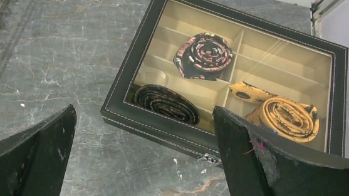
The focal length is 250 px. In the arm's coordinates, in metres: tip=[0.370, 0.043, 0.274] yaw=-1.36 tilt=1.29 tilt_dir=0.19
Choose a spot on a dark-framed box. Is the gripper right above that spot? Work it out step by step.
Dark-framed box: pixel (154, 116)
Spot straight below the gripper: (134, 160)
Offset right in the picture ≈ 0.026 m
Offset up in the picture ≈ 0.048 m
Picture right, in the arm's axes = (cos(yaw), sin(yaw)) = (cos(-1.36), sin(-1.36)) = (0.209, -0.978)
Picture up, in the arm's axes = (-sin(yaw), cos(yaw)) = (0.978, 0.209)
Move = offset right * picture right + offset up * picture up = 0.026 * (0.209, -0.978) + 0.048 * (0.978, 0.209) = (0.052, -0.015) m
New position = tip + move = (0.370, 0.043) + (0.052, -0.015) = (0.422, 0.028) m
Length of the move = sqrt(0.052^2 + (-0.015)^2) = 0.054 m
Lined up (within 0.02 m)? 0.054 >= 0.02, so no
